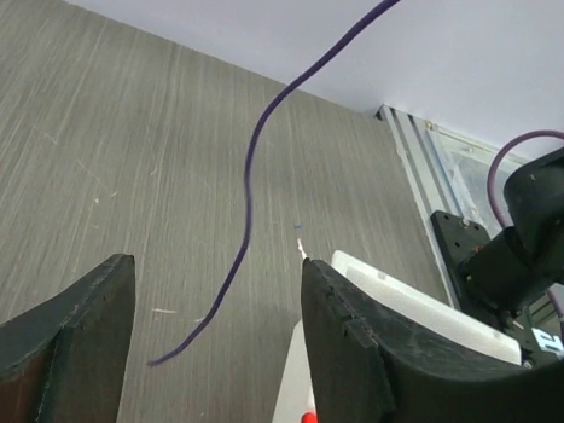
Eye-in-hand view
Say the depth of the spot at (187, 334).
34.9 cm
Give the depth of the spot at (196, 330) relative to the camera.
35.4 cm
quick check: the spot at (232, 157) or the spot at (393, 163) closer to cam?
the spot at (232, 157)
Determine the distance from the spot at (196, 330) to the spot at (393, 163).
37.3 cm
